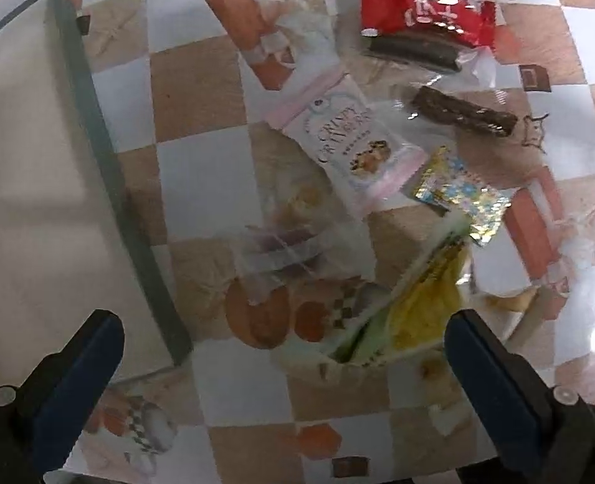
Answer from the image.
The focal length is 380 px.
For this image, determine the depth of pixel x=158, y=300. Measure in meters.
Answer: 0.217
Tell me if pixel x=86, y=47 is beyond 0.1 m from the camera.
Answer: yes
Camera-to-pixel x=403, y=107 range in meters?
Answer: 0.217
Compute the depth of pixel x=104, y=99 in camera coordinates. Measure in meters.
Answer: 0.229
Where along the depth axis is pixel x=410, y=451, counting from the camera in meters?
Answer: 0.230
